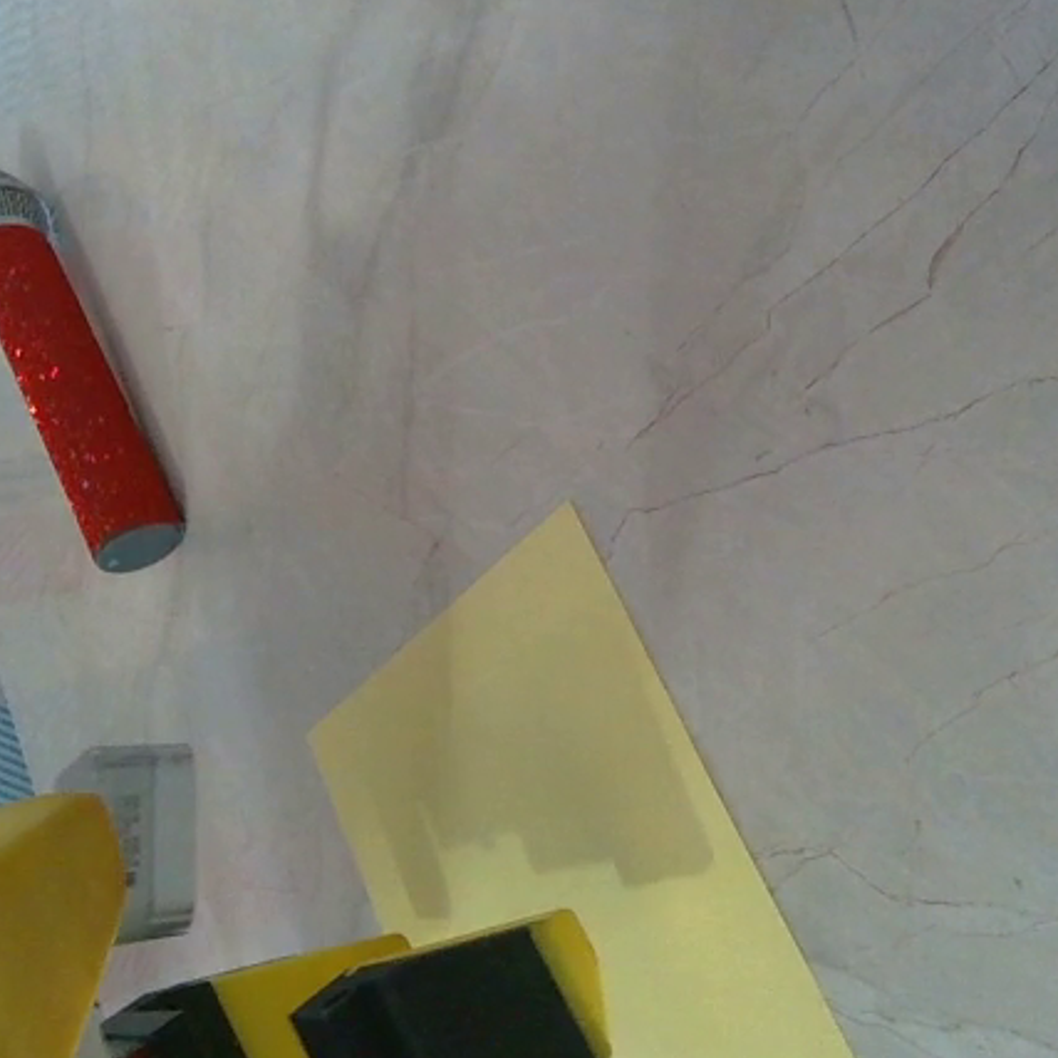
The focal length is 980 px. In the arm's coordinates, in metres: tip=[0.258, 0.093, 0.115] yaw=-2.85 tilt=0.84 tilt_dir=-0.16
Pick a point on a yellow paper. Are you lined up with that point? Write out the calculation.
Yellow paper: pixel (514, 774)
Where the gripper would land if lowered vertically: (1034, 619)
Offset right in the picture: about -0.144 m
Offset up in the picture: about -0.074 m
Picture right, in the arm's axes = (cos(yaw), sin(yaw)) = (cos(-2.85), sin(-2.85)) = (-0.958, -0.287)
Picture up, in the arm's axes = (-sin(yaw), cos(yaw)) = (0.287, -0.958)
Move = offset right * picture right + offset up * picture up = -0.144 * (-0.958, -0.287) + (-0.074) * (0.287, -0.958) = (0.117, 0.112) m
Goal = tip + move = (0.258, 0.093) + (0.117, 0.112) = (0.375, 0.205) m
Length of the move = sqrt(0.117^2 + 0.112^2) = 0.162 m
Lined up (within 0.02 m)? 0.162 >= 0.02, so no
